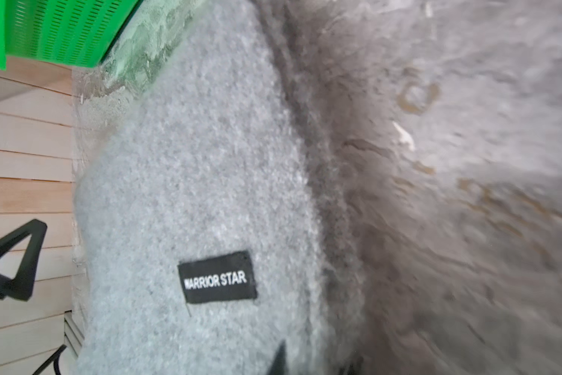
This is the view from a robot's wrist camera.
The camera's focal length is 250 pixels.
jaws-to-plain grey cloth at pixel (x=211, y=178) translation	left 4.7 cm, up 4.9 cm and forward 4.2 cm
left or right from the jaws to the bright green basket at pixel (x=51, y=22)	left
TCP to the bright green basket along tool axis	25.8 cm
